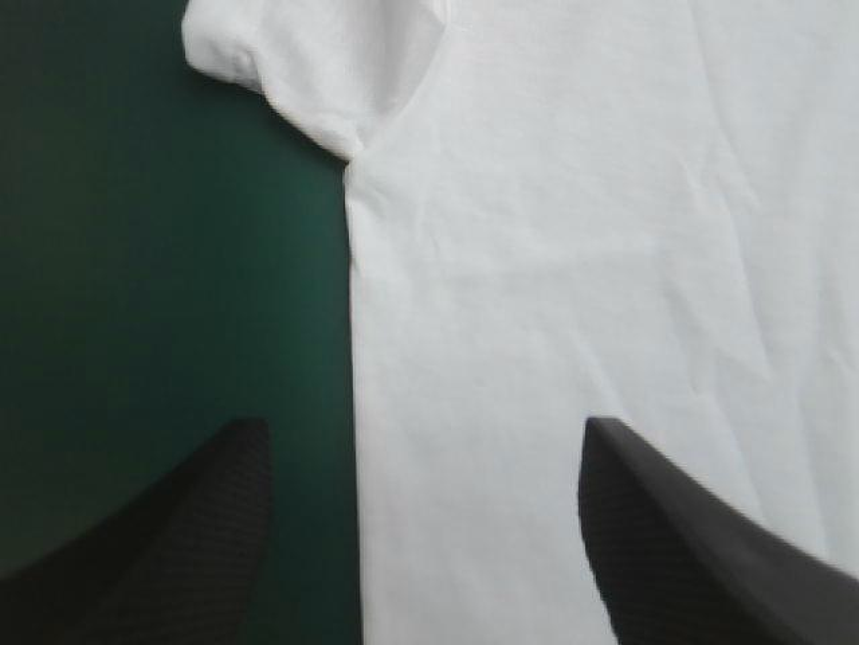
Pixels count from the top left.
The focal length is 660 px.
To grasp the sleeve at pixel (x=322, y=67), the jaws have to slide left.
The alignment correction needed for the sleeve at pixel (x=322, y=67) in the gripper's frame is 0.033 metres to the left and 0.063 metres up.
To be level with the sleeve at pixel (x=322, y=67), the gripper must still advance 0.123 metres.
